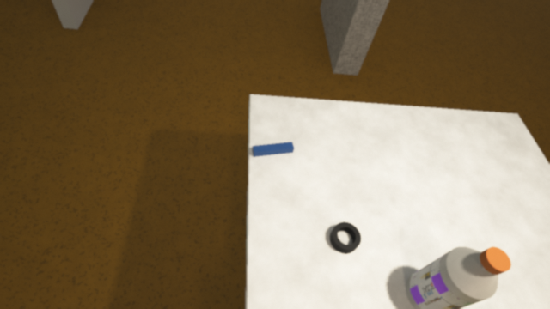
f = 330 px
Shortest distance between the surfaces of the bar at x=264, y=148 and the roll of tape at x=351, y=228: 17.5 cm
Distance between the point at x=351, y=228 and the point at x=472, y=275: 19.5 cm
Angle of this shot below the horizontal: 53 degrees
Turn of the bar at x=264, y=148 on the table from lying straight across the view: 13 degrees
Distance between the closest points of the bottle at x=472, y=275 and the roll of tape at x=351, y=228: 9.5 cm
